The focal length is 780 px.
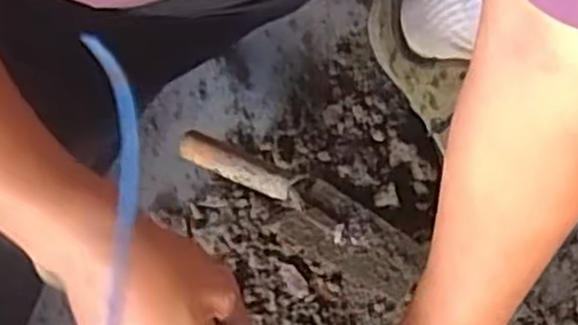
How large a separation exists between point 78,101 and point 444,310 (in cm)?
28.9

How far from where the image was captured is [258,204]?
684mm

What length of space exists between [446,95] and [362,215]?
123mm

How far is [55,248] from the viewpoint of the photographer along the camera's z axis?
1.425 ft

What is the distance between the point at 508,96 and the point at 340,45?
376 millimetres

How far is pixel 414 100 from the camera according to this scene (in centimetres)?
66.0

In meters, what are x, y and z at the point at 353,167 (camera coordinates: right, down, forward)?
(0.057, 0.005, 0.684)

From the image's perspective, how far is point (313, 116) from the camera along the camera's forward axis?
2.329 feet

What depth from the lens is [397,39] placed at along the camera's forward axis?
2.150 ft

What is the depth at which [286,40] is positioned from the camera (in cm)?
73.3

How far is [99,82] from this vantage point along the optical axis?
55.9 centimetres

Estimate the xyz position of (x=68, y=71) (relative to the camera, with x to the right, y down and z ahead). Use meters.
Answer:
(-0.151, -0.061, 0.556)

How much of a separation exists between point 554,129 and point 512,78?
3.1cm

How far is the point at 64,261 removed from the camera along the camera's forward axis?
1.433 feet

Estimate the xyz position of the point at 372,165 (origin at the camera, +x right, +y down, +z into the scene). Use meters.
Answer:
(0.074, 0.003, 0.682)

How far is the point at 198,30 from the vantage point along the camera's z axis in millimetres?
568
